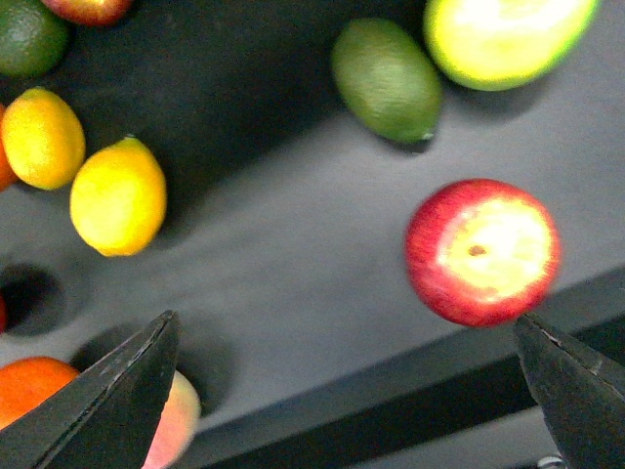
the shelf at (293, 243) distance from viewpoint (centimeters):
29.1
real distance the red apple at (481, 251) to the shelf at (293, 243) (centimeters):
14.1
z offset the spot at (66, 100) from the lemon at (118, 196) (centimeters):
7.6
range offset the red apple at (481, 251) behind the spot at (45, 422) (centimeters):
12.7
depth to the yellow-green apple at (509, 29) (centimeters):
18.5
the spot at (268, 371) camera depth (centimeters):
30.1
the spot at (19, 343) depth (from camera) (centimeters):
38.0
